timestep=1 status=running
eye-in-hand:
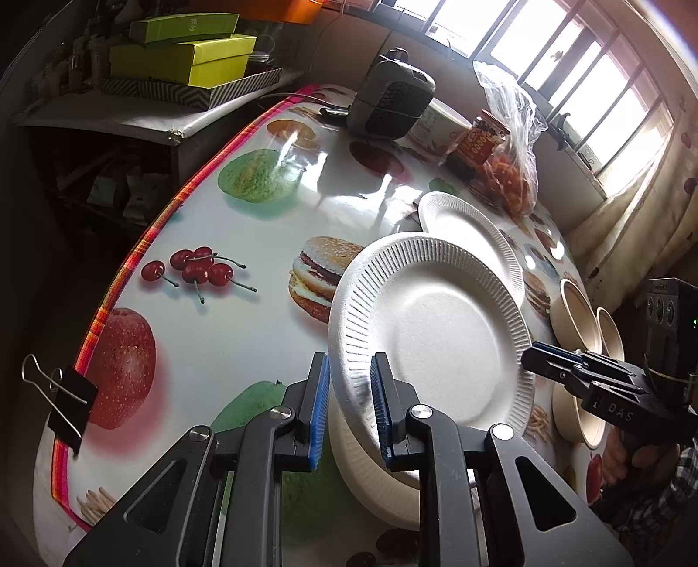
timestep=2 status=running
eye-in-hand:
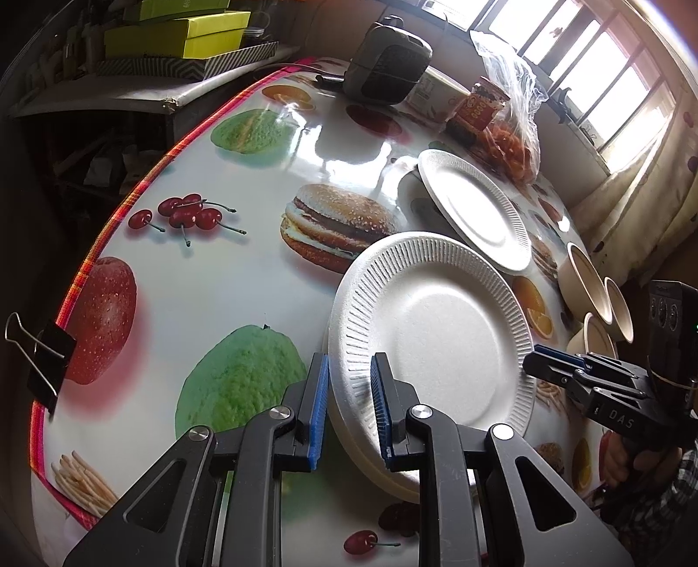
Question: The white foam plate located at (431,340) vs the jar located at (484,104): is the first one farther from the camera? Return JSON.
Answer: {"result": false}

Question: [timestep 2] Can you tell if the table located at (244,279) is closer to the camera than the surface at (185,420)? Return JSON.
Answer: {"result": false}

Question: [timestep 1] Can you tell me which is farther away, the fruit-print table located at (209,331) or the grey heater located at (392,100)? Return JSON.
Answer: {"result": "grey heater"}

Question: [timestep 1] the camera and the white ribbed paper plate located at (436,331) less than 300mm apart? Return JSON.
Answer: {"result": true}

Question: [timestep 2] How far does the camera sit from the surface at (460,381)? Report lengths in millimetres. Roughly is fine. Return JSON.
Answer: {"result_mm": 159}

